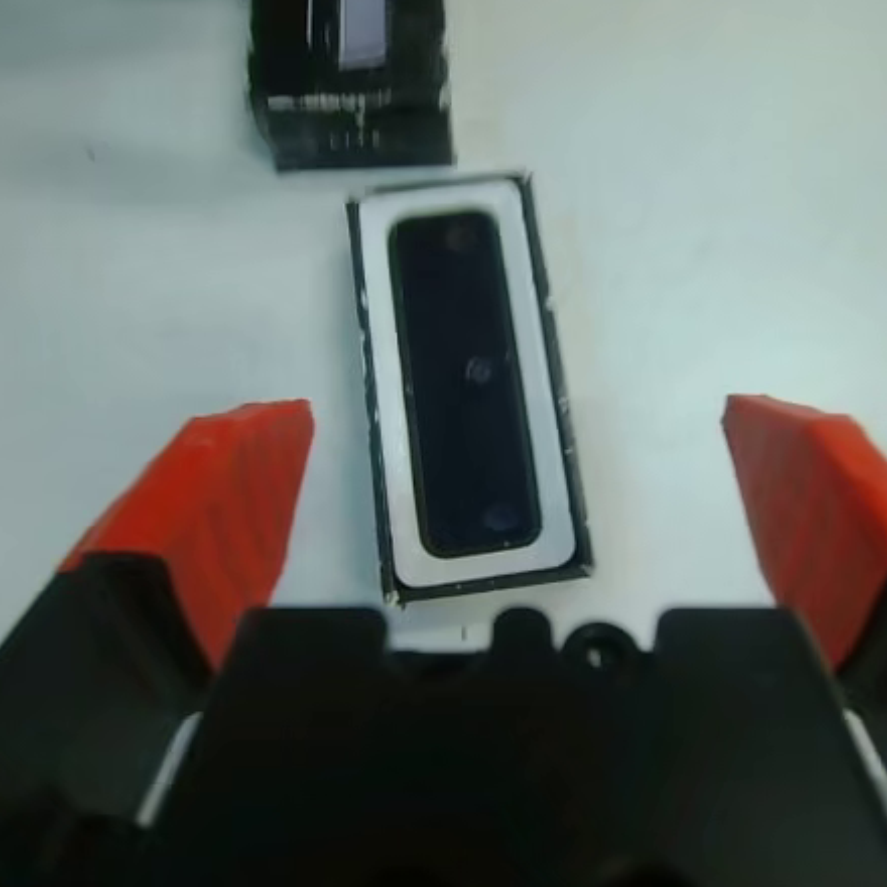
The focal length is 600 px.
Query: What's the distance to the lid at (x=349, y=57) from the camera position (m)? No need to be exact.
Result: 0.16 metres
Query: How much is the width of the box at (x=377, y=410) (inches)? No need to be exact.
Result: 2 inches
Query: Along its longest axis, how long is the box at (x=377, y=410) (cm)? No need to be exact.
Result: 10 centimetres
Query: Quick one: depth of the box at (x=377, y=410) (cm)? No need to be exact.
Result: 14 centimetres
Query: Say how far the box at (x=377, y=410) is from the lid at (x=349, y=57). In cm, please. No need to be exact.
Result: 9 centimetres
